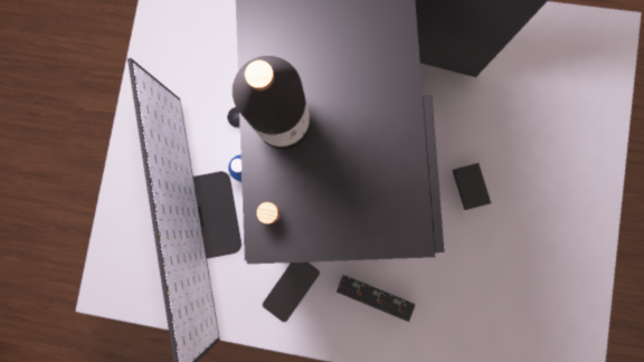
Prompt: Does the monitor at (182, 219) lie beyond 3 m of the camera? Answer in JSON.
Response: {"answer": false}

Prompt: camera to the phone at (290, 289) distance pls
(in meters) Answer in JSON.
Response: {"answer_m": 1.54}

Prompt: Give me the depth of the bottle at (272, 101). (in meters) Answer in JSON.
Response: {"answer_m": 0.69}

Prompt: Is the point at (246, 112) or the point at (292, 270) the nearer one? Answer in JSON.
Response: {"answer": "point at (246, 112)"}

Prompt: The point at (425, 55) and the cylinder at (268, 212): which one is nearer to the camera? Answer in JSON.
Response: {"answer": "cylinder at (268, 212)"}

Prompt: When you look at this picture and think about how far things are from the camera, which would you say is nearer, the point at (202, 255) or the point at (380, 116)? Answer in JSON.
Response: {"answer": "point at (380, 116)"}

